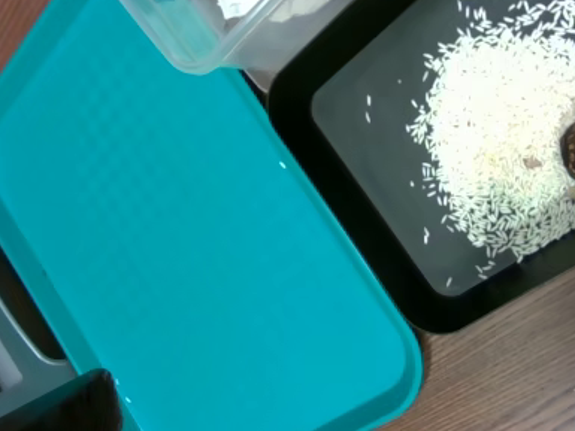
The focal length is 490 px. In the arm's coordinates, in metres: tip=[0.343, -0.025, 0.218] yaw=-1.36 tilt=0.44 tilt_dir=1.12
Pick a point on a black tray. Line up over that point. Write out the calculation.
Black tray: at (350, 167)
Going straight down, the gripper lands at: (475, 221)
Gap right in the image ≈ -0.083 m
Gap up in the image ≈ 0.031 m
Image right, in the arm's axes = (cos(yaw), sin(yaw)) = (cos(-1.36), sin(-1.36)) = (0.209, -0.978)
Image up, in the arm's axes = (-sin(yaw), cos(yaw)) = (0.978, 0.209)
Move = gap right · image right + gap up · image up = -0.083 · (0.209, -0.978) + 0.031 · (0.978, 0.209) = (0.013, 0.088) m
Target = tip + move = (0.343, -0.025) + (0.013, 0.088) = (0.356, 0.063) m
Distance to move = √(0.013² + 0.088²) = 0.089 m
Lined up before the move (within 0.02 m)? 0.089 ≥ 0.02, so no
